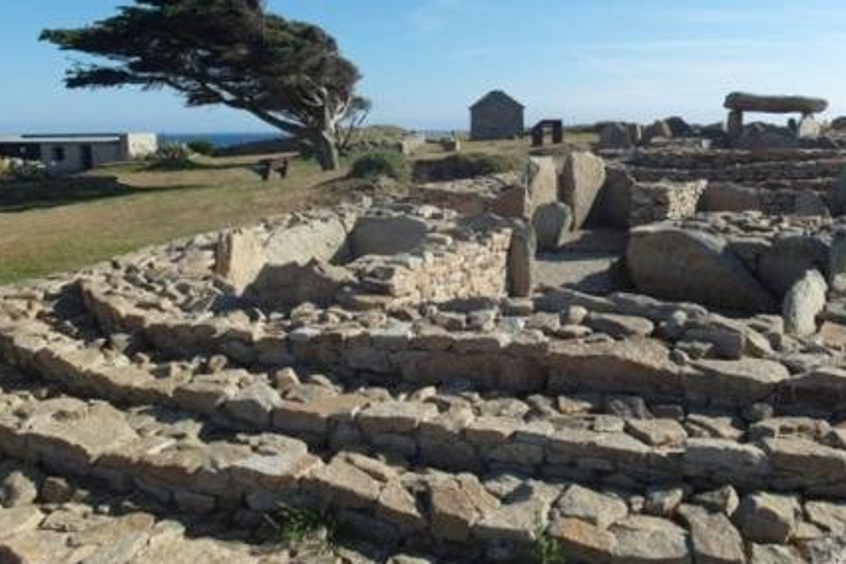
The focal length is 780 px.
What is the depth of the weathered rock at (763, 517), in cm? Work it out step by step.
Edge pixels: (734, 515), (800, 515)
Real span ~ 28.9 cm
Span in the image = 800 - 734 = 66 px
Distance = focal length * real span / span in the image = 780 * 28.9 / 66 = 341.5 cm
